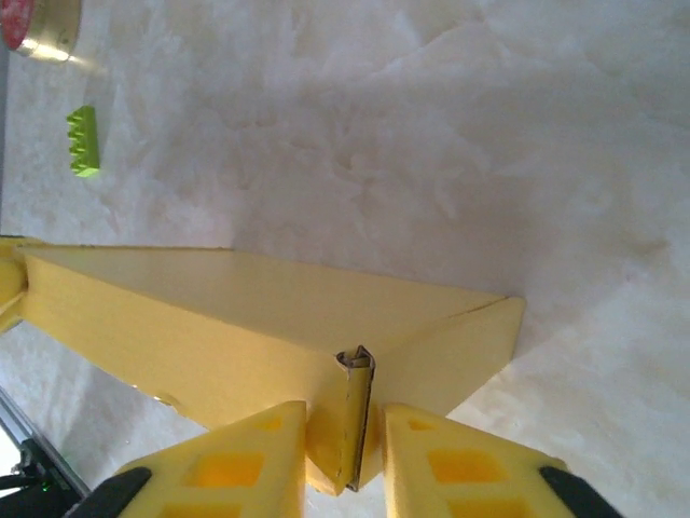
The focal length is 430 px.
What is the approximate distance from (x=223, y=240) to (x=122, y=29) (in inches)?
9.45

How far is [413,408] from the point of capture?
0.086 meters

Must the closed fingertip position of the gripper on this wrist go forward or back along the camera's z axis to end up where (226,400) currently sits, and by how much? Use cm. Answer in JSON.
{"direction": "forward", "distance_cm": 1.7}

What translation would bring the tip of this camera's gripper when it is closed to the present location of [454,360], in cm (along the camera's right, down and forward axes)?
(3.2, -0.6, 3.5)

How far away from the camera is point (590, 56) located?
17.4 centimetres

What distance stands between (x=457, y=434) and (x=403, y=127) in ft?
0.596

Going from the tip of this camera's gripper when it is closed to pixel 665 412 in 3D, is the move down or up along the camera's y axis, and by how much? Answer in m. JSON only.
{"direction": "down", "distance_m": 0.023}

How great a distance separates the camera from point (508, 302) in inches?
6.99

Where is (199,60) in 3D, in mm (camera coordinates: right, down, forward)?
(-111, -154, 321)

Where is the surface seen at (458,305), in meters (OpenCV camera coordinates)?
(0.042, 0.016, 0.158)

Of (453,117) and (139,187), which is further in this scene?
(139,187)

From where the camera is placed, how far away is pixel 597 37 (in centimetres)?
17.3

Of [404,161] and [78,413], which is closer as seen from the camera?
[404,161]

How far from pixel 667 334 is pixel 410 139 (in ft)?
0.468

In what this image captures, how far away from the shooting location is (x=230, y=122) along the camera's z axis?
303 millimetres

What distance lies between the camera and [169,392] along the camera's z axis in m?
0.126

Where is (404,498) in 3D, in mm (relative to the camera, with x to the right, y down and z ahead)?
(9, 34, 61)

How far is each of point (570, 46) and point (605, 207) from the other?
70 millimetres

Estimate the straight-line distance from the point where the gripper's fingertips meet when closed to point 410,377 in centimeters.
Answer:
2.0

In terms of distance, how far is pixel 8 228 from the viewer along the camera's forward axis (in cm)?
56.4

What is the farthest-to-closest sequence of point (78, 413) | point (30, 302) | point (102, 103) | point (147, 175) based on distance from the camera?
1. point (78, 413)
2. point (102, 103)
3. point (147, 175)
4. point (30, 302)

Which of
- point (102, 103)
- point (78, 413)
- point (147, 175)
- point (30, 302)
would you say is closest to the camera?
point (30, 302)

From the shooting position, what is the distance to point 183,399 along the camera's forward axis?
122 millimetres

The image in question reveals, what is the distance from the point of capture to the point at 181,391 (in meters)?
0.123

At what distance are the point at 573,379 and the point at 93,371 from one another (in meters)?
0.443

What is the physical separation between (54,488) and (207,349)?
0.518 metres

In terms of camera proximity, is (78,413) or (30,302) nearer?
(30,302)
